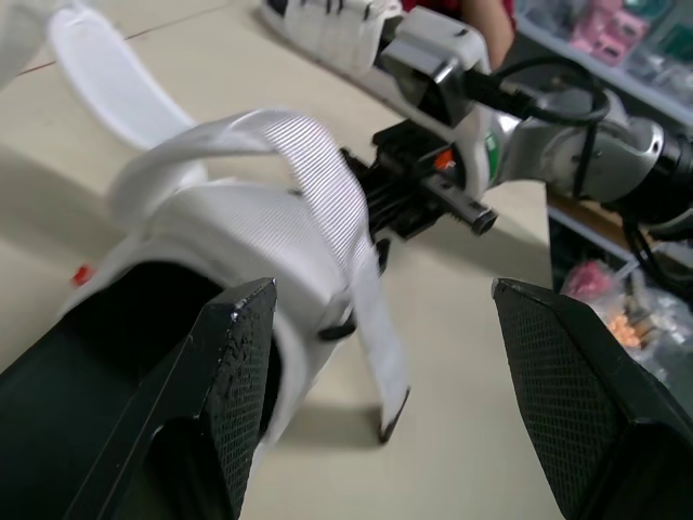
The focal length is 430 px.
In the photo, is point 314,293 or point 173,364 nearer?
point 173,364

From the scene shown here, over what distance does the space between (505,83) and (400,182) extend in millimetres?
73

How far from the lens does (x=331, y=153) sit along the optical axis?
0.135 meters

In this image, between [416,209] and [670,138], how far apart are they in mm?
182

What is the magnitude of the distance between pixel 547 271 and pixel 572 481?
1.032 ft

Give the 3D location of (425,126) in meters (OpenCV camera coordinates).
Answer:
(0.046, -0.079, 0.249)

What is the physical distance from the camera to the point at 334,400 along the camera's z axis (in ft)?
0.649

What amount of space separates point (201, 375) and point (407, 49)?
198 millimetres

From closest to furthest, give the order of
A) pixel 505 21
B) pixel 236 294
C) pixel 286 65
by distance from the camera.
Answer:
pixel 236 294 → pixel 286 65 → pixel 505 21

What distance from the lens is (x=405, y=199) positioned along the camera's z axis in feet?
0.798

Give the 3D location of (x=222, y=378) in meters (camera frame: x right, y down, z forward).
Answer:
(-0.019, 0.018, 0.065)

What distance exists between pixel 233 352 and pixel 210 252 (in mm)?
76

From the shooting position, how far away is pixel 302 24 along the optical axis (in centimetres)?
44.3

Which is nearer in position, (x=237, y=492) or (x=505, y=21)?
(x=237, y=492)

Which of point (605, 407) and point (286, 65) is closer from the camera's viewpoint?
point (605, 407)

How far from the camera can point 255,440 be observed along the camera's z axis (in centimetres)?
8.1

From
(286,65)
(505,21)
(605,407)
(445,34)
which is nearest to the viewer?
(605,407)

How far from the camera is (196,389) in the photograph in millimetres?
61

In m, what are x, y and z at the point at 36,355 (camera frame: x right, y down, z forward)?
(-0.105, 0.032, 0.142)

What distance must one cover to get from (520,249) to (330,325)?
262mm

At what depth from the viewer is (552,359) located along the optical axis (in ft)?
0.245

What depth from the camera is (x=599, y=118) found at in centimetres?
21.2

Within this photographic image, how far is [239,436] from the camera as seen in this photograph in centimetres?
7.2
